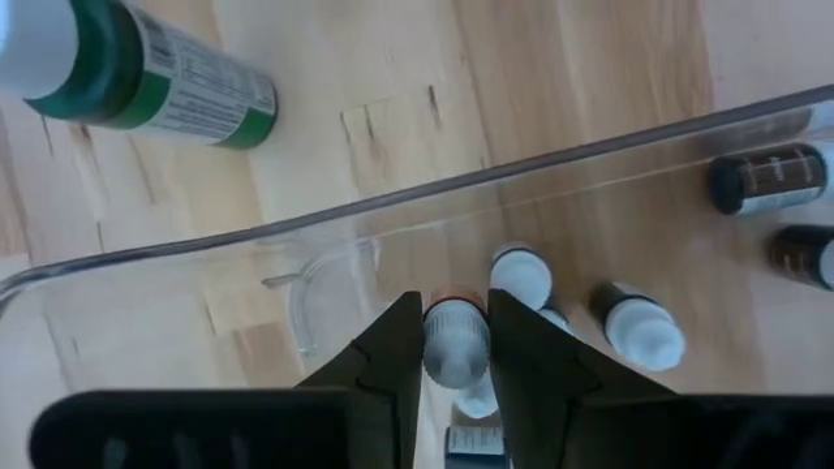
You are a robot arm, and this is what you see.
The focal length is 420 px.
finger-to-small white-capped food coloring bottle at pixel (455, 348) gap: 1.9 centimetres
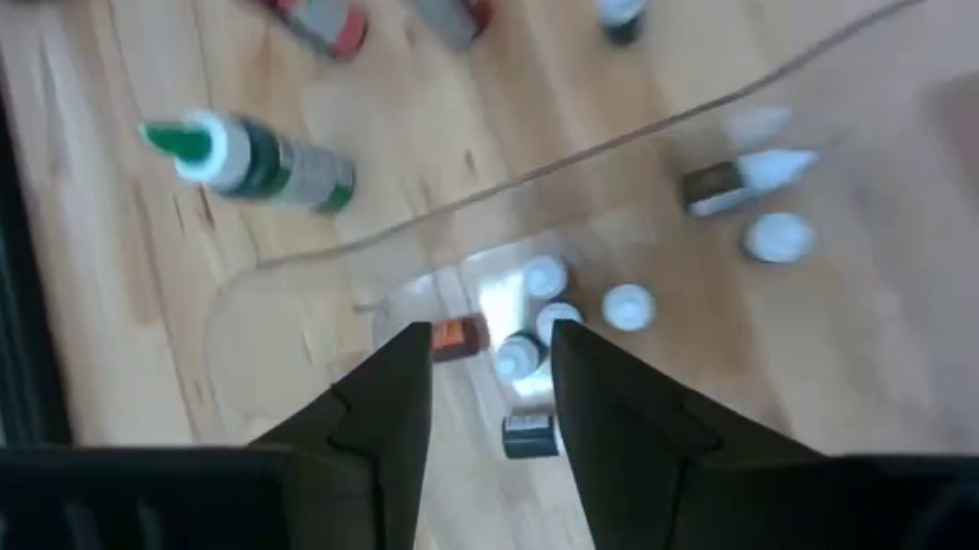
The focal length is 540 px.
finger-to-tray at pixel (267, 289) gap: 22.9 centimetres
